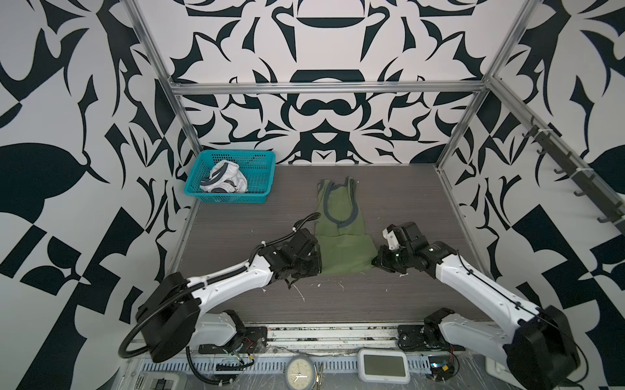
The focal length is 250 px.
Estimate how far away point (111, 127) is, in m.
0.690
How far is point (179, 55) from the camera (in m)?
0.880
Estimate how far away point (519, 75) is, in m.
0.816
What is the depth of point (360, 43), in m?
0.851
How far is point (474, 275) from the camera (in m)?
0.518
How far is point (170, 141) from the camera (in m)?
0.981
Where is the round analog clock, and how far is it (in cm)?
(300, 370), 66.9 cm
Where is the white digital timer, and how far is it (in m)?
(374, 366), 0.673 m
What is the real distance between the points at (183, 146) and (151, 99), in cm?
23.2
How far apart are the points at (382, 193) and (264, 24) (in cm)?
80.9
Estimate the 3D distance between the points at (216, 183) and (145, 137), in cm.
28.3
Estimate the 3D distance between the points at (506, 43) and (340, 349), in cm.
113.0
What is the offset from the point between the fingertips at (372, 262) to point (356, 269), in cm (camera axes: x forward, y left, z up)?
-0.7, 5.4, -2.3
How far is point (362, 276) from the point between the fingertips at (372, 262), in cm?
9.1
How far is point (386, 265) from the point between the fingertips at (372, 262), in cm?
10.7
